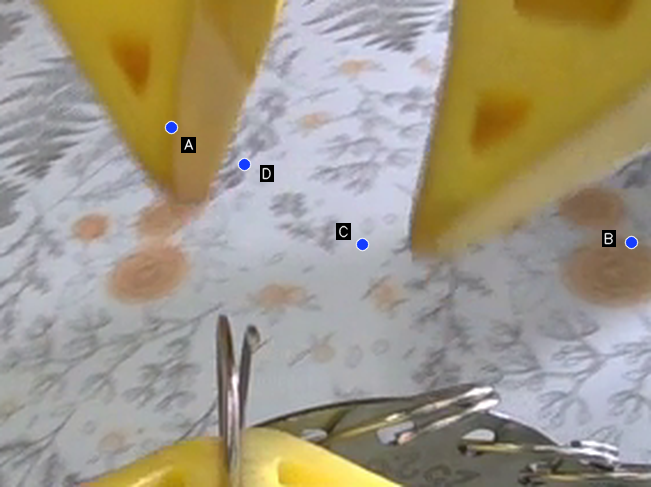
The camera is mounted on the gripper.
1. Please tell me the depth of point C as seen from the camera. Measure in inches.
16.2 inches
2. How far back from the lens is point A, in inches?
3.5 inches
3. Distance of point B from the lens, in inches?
15.2 inches
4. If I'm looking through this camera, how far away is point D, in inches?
18.6 inches
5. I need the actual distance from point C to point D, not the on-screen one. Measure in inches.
3.8 inches
